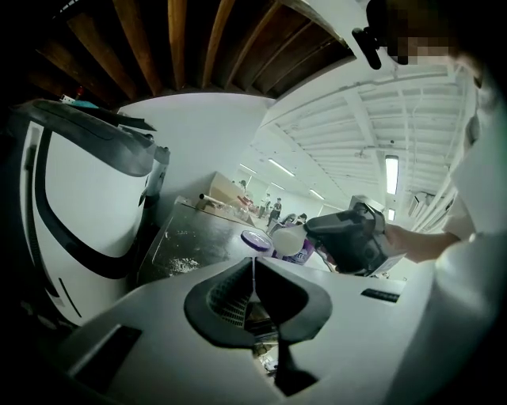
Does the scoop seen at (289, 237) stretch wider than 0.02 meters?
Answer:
yes
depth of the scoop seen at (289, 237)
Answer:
Somewhere near 174 millimeters.
